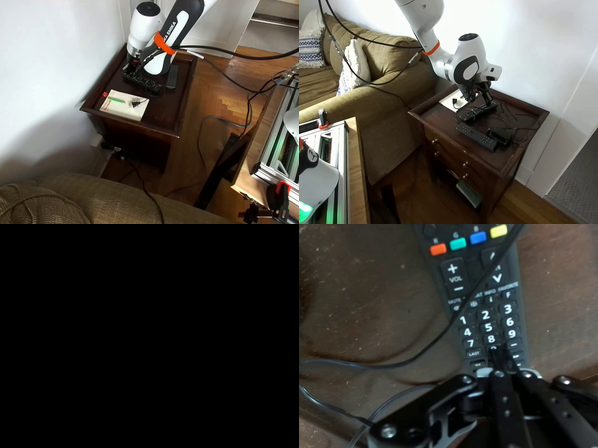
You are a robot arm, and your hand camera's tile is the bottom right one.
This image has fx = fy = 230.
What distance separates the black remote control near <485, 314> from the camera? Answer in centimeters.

14.7

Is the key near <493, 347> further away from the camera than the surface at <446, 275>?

Yes.

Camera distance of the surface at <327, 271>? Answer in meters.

0.155

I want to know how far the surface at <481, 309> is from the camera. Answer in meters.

0.145

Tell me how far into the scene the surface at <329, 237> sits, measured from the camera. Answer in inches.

5.6

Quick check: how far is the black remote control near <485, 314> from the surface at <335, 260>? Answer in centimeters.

10.2

